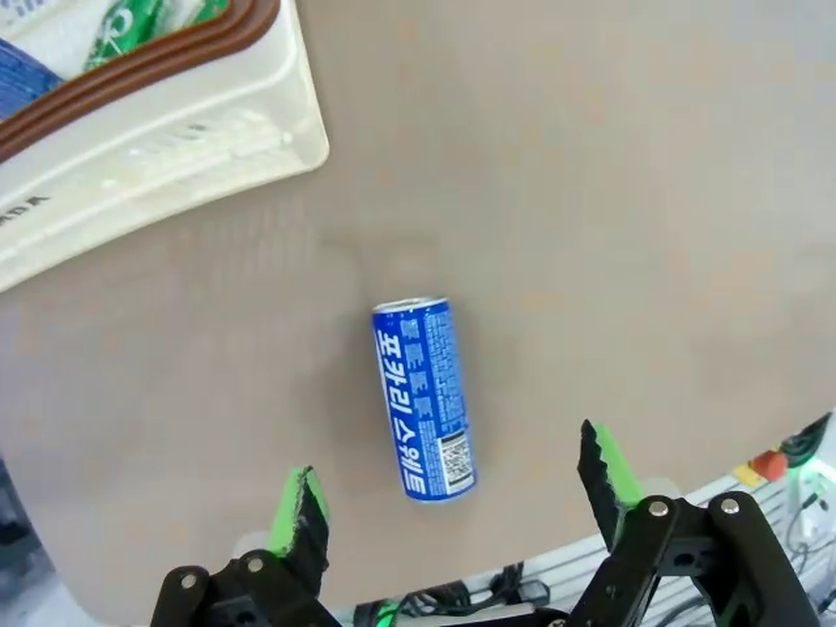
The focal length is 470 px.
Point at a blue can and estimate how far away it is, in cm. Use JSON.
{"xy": [426, 396], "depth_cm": 28.8}
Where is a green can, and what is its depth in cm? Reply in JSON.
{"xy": [129, 30], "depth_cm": 24.8}
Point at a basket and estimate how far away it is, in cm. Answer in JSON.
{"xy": [170, 137], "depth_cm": 16.4}
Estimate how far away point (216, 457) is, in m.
0.33
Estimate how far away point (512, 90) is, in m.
0.32
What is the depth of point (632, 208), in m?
0.34
